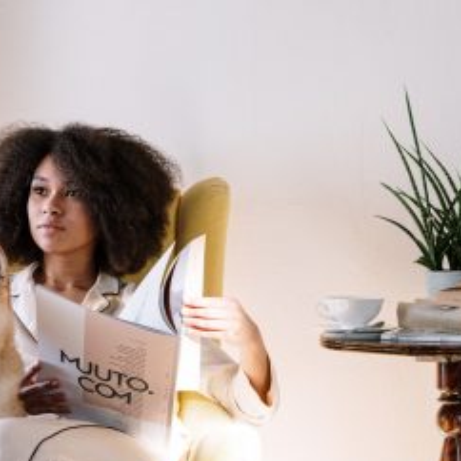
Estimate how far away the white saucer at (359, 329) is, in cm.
203.3
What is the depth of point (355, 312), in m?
2.029
